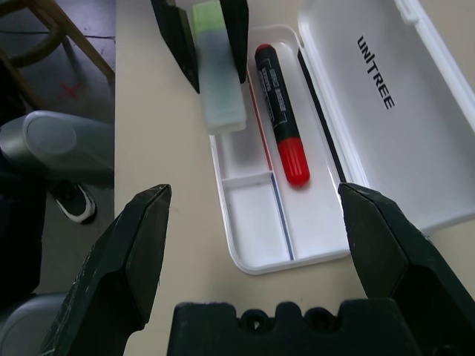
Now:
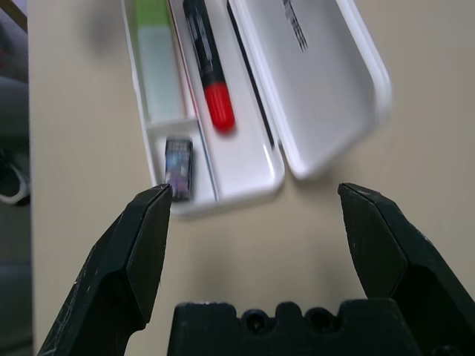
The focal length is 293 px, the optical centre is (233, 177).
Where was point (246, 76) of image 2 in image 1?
[319, 126]
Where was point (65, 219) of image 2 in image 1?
hidden
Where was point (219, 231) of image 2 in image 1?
[292, 289]
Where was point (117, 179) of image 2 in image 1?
[193, 230]
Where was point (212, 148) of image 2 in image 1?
[286, 202]
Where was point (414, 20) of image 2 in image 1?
out of view
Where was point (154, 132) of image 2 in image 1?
[228, 184]
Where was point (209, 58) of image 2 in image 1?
[283, 111]
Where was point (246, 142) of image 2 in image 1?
[320, 196]
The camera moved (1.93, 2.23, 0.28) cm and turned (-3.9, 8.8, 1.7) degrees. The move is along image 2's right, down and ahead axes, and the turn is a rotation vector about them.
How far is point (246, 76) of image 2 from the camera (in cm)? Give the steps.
Match in image 1: (319, 126)
Lens distortion: small
Corrected for the turn = (319, 126) rotated by (3.9, -8.8, -1.7) degrees = (271, 105)
Disparity in y = 105 - 76 = 29 px
Pixels from centre = 105 - 177 = -72 px
Depth = (focal length × move down - pixels from centre × move ahead) / disparity = (293 × 2.23 - (-72) × 0.28) / 29 = (653.39 - (-20.16)) / 29 = 673.55 / 29 = 23.2 cm
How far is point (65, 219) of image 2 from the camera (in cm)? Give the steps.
Match in image 1: hidden, so can't triangulate
Estimated depth ≈ 18.2 cm
